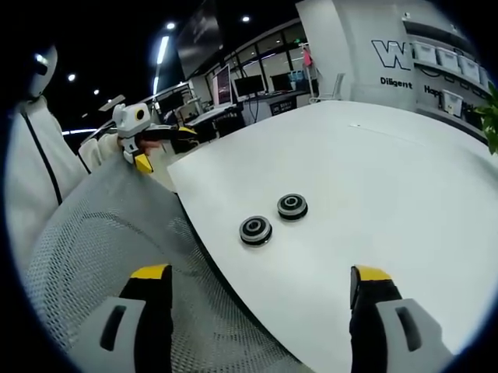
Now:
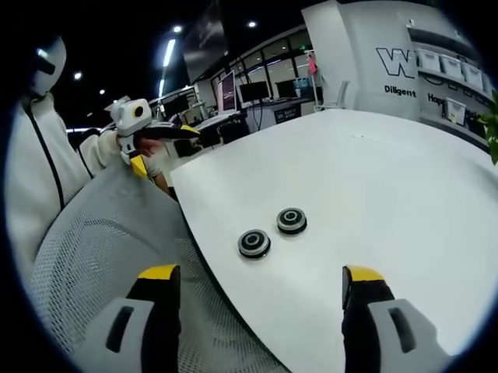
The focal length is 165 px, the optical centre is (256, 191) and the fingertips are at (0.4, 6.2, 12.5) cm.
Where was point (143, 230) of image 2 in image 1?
[142, 223]
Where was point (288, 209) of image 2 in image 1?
[288, 195]
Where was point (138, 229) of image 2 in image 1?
[137, 222]
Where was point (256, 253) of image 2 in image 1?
[257, 239]
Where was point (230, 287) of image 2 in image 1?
[232, 275]
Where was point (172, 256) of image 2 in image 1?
[171, 248]
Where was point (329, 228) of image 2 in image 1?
[329, 214]
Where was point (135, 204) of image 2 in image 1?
[134, 198]
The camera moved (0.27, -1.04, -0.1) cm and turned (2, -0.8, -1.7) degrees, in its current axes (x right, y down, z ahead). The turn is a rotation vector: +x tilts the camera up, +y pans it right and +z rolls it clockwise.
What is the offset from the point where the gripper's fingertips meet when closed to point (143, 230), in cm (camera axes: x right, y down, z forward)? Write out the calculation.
In image 1: (142, 223)
Lens distortion: too large to triangulate
Depth ≈ 19.5 cm
Right of the camera ≈ -16.4 cm
Down from the camera ≈ 5.7 cm
From the fingertips = (right, down, depth) − fingertips = (-16.4, 5.7, 19.5) − (0.4, 6.2, 12.5) = (-16.8, -0.5, 7.0) cm
Between the fingers? no
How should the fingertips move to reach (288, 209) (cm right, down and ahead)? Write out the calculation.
In image 1: (288, 195)
Lens distortion: small
Corrected for the turn = (288, 195) rotated by (-2, 0.8, 1.7) degrees = (290, 202)
Disparity in y = 202 − 209 = -7 px, too small to triangulate
Depth ≈ 24.4 cm
Right of the camera ≈ 4.9 cm
Down from the camera ≈ 2.7 cm
From the fingertips = (right, down, depth) − fingertips = (4.9, 2.7, 24.4) − (0.4, 6.2, 12.5) = (4.5, -3.5, 11.9) cm
Between the fingers? no
